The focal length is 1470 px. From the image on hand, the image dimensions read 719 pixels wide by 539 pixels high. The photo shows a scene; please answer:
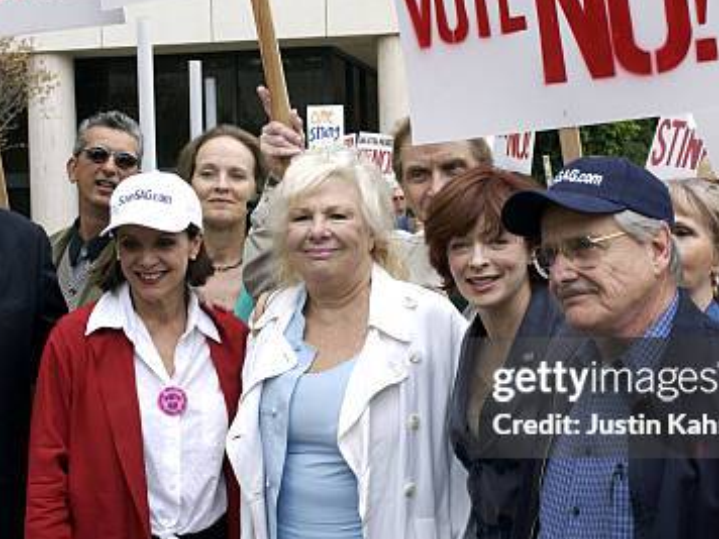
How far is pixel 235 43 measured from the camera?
29.1 meters

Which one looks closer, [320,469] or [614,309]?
[614,309]

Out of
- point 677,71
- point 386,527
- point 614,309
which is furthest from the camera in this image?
point 677,71

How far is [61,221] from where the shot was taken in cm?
3049

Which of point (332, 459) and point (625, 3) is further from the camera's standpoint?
point (625, 3)

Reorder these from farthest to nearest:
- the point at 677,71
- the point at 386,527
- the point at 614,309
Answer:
the point at 677,71
the point at 386,527
the point at 614,309

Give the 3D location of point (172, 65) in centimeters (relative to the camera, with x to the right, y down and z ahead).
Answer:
(-385, -421, 3040)

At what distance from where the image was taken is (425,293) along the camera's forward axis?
3772 mm

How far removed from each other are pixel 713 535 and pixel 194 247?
1782 mm

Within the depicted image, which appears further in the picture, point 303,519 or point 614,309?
point 303,519

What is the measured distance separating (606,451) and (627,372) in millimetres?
150

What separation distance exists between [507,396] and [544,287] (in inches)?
15.8

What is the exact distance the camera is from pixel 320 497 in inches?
140

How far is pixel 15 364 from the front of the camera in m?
3.79

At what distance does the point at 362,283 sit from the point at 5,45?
90.3ft

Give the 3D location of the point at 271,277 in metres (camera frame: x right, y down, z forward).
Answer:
(-0.26, 0.02, 4.41)

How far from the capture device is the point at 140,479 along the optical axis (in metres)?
3.61

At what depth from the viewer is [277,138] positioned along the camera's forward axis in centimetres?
442

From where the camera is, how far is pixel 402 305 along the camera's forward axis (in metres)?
3.70

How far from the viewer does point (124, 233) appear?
3.74m

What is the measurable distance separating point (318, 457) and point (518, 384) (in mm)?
596

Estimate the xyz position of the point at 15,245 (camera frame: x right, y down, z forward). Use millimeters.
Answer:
(-908, -64, 3887)

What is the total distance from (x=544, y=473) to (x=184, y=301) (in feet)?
4.48
